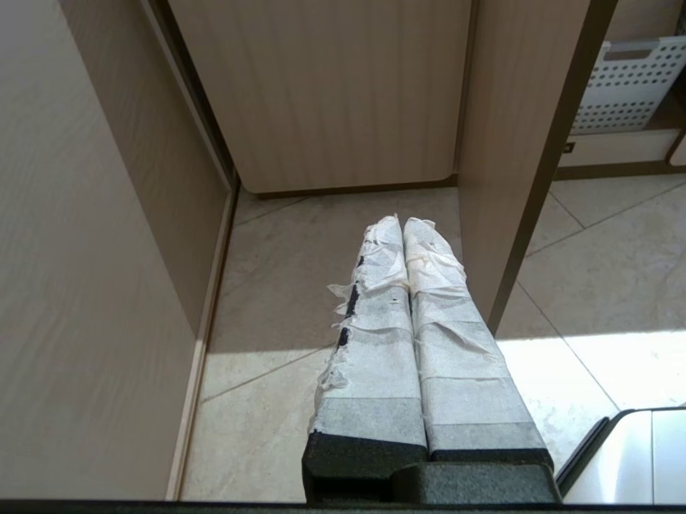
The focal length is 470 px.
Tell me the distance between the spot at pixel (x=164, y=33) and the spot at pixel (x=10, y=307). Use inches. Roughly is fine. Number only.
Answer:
19
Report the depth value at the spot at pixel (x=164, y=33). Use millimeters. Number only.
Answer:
709
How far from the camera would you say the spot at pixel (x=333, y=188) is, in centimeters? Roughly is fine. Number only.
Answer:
101
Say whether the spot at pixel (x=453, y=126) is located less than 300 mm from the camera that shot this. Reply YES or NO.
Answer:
NO.
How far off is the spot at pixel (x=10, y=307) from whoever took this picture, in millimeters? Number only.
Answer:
394
